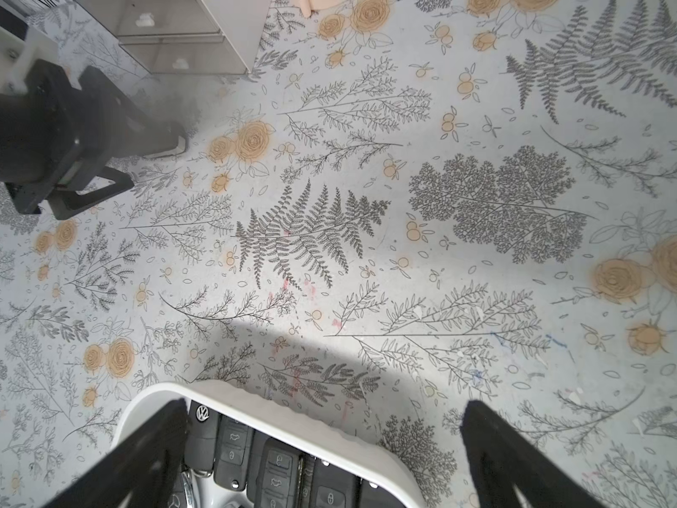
left-right and up-down from the gripper axis to the boxed fob near (204, 440) (cm; use signs: + is right and up):
-10.7, -16.1
depth reading for the boxed fob near (204, 440) (cm):
25.1
